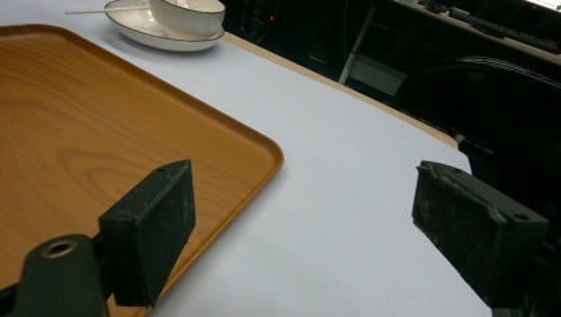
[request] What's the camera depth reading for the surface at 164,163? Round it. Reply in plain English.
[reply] From the viewpoint of this photo, the surface at 164,163 is 0.26 metres away.
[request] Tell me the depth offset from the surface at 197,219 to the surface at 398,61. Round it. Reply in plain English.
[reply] The depth offset of the surface at 398,61 relative to the surface at 197,219 is 1.21 metres.
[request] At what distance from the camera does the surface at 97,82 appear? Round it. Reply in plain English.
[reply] The distance from the camera to the surface at 97,82 is 0.33 metres.
